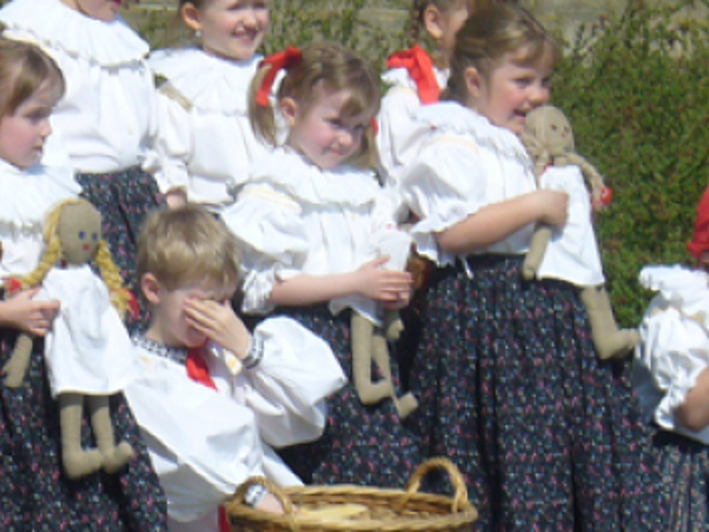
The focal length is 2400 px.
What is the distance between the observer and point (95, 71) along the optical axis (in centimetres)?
571

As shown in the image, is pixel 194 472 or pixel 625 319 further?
pixel 625 319

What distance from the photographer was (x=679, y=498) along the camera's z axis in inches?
250

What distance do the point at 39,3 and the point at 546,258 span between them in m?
1.38

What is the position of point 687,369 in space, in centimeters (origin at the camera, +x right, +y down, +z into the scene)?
(85, 26, 623)

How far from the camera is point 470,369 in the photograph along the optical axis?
19.3ft

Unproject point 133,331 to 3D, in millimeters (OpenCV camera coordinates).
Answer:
(-513, 153, 5580)

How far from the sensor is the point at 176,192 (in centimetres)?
590

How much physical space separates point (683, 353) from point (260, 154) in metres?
1.25

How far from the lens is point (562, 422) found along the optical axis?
5.86m

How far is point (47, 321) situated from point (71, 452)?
0.29 m

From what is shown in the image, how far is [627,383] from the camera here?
6.00 meters

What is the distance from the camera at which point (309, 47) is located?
5.73 metres

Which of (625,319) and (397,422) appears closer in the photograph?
(397,422)

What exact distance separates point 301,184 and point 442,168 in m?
0.35

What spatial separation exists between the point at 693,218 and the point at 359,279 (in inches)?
89.2

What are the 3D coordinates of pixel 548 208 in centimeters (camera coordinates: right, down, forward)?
(46, -14, 574)

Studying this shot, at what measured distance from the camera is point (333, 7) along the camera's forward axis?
876cm

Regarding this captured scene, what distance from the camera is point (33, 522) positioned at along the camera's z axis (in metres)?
5.24

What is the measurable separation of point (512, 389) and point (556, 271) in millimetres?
310
